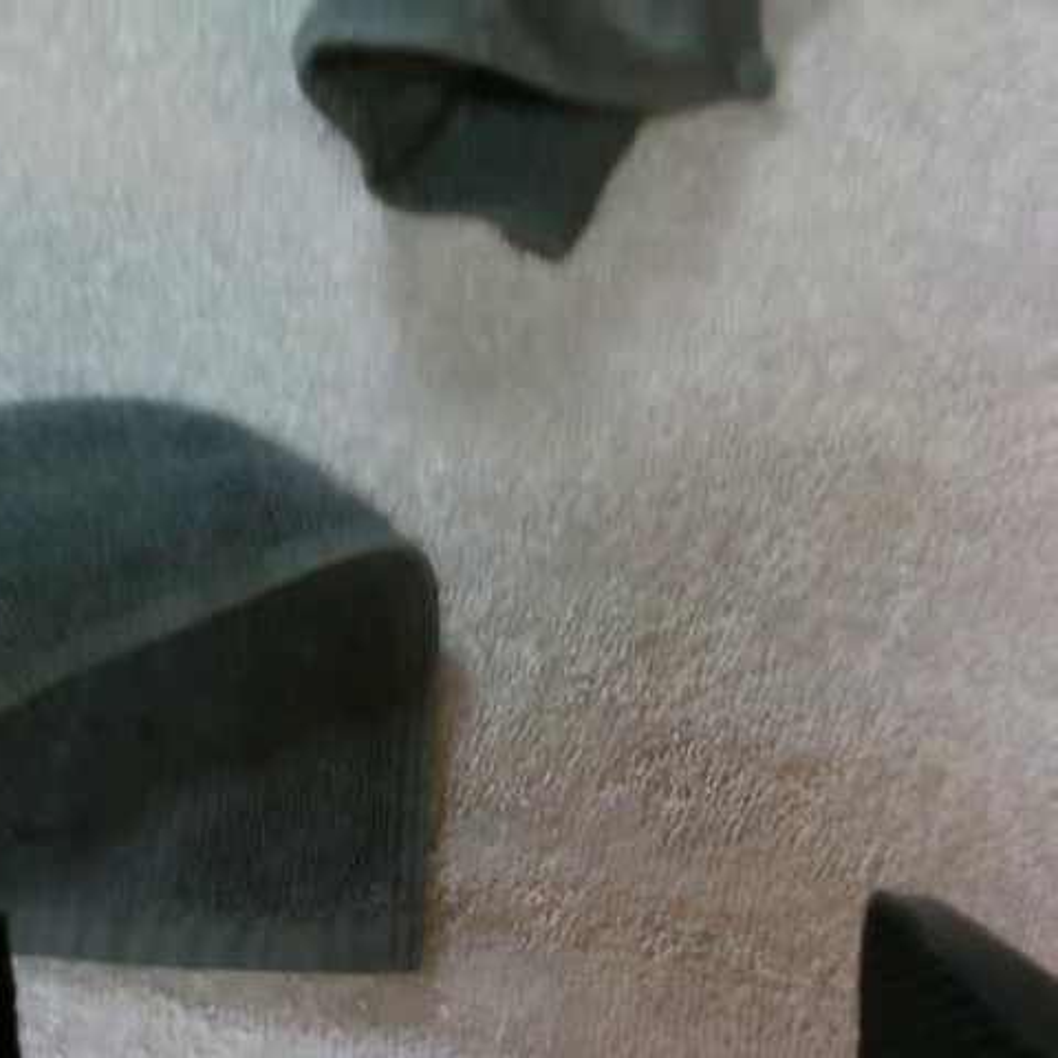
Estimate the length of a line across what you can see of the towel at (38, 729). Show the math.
Physical size ≈ 13.5 cm
Edges: (27, 405), (47, 952)
Apparent size = sqrt((47 - 27)^2 + (952 - 405)^2) = 547 px
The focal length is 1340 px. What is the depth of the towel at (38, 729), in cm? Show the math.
Depth = focal length * physical size / apparent size = 1340 * 13.5 / 547 = 33.1 cm
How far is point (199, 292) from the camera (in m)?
0.355
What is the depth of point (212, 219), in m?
0.359
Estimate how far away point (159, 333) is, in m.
0.352
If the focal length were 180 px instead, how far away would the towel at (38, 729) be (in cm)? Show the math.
Depth = focal length * physical size / apparent size = 180 * 13.5 / 547 = 4.4 cm
